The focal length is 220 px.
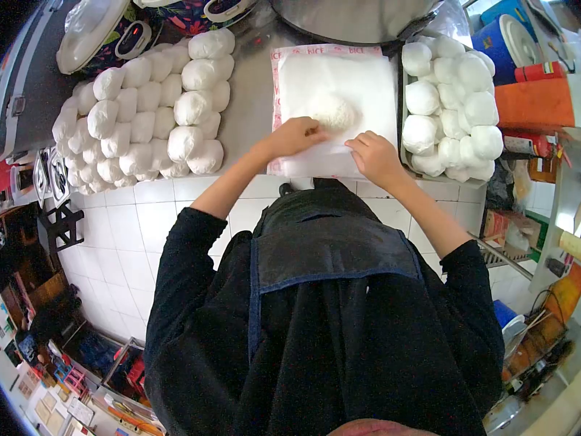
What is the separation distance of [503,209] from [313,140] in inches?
61.23

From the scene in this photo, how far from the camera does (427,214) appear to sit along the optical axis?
1.160ft

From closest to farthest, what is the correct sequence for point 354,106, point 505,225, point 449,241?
point 449,241 → point 354,106 → point 505,225

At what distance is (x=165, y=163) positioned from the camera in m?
0.421

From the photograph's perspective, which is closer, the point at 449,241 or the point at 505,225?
the point at 449,241

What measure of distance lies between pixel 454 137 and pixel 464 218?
132.0 centimetres

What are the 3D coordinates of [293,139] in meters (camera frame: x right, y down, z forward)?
(0.003, -0.137, 0.371)

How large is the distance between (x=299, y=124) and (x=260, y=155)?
94 millimetres

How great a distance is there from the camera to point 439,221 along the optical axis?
0.348 m

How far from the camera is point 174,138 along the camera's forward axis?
0.392m

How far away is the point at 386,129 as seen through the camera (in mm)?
425

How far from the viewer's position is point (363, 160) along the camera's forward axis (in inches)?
14.29

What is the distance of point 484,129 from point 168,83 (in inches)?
25.52

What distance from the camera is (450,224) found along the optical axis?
346 millimetres

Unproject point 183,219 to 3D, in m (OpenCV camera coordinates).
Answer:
(-0.172, 0.002, 0.329)

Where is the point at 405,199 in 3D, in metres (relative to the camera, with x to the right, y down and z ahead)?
(0.206, -0.034, 0.364)

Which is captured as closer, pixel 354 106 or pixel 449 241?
pixel 449 241

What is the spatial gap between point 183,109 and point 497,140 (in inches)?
24.86

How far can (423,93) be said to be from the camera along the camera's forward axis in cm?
35.1

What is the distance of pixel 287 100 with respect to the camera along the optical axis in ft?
1.398

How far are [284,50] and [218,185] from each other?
337mm

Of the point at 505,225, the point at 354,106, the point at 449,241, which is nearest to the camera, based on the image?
the point at 449,241
